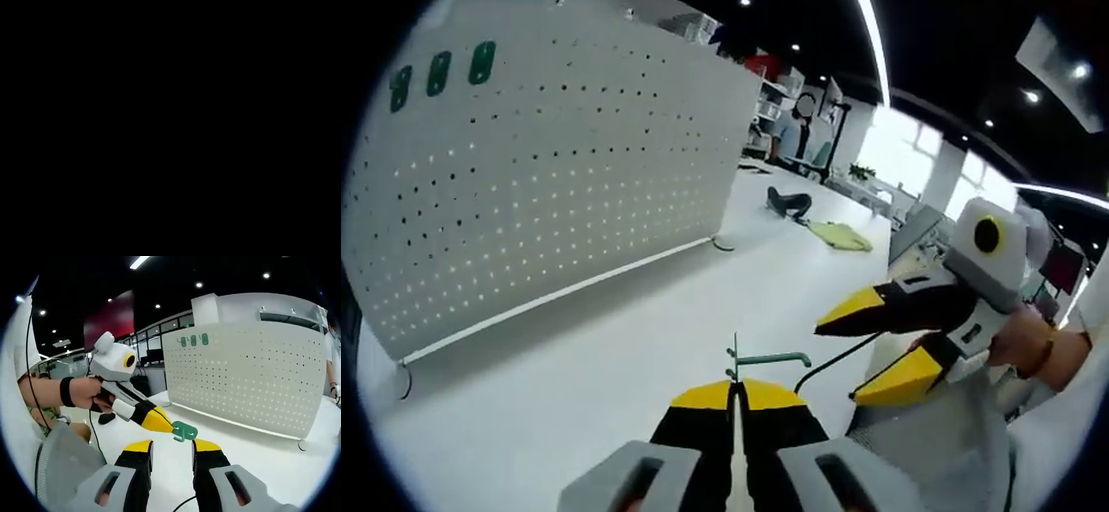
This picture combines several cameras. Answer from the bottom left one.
1. What's the camera's distance to the green hook located at 185,431?
6 in.
2. What's the camera's distance to the pegboard located at 250,373?
12 in.
3. What's the camera's distance to point 85,342?
28 in.
4. What's the camera's distance to point 160,452?
12 in.
5. What's the camera's distance to point 115,384?
7 in.
6. What's the camera's distance to point 252,419?
13 in.
7. What is the distance between the green hook located at 185,431 and the pegboard located at 250,373, measured point to point?
11 in.
